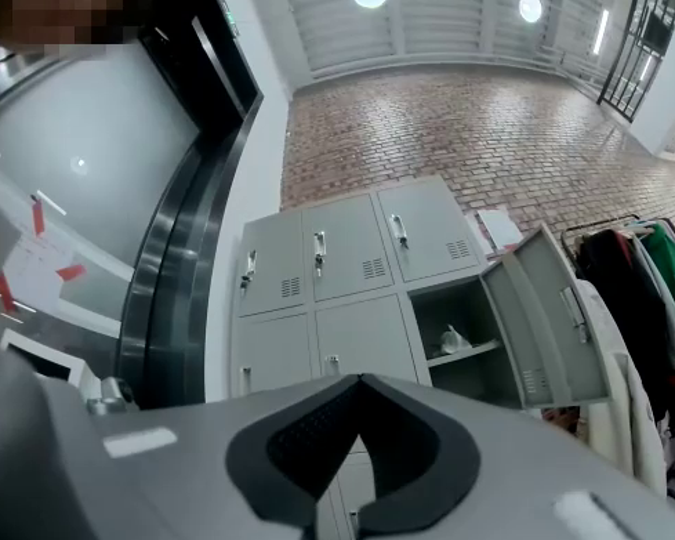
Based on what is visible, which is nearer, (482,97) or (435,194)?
(435,194)

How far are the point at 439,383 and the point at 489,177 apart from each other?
1.373m

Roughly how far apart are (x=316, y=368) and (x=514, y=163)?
1.882 metres

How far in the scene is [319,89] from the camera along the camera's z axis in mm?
2700

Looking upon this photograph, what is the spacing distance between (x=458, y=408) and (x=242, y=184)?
131.0 centimetres

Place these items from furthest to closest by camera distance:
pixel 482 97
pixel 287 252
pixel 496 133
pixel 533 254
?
pixel 482 97
pixel 496 133
pixel 287 252
pixel 533 254

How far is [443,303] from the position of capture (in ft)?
2.493

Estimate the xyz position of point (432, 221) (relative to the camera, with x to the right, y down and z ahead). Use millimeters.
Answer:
(336, -174, 684)

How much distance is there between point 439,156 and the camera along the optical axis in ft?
4.520

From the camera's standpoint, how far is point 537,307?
360 millimetres

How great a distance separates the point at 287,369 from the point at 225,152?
1.077 meters

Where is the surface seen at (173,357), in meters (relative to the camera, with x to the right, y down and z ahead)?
(-0.468, 0.240, 0.489)

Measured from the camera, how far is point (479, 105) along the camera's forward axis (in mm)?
1598

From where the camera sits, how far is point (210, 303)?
27.51 inches

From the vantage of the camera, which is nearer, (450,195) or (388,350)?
(388,350)

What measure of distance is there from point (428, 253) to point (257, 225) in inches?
28.38

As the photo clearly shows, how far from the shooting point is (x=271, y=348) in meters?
0.632

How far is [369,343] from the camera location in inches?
22.12

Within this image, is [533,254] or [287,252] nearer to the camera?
[533,254]

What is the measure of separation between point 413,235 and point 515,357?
0.493 m

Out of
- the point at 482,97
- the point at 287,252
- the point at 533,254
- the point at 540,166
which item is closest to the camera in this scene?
the point at 533,254

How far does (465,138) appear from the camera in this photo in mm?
1401

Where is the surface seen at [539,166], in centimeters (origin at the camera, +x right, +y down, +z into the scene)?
(154.8, -83.3, 110.0)
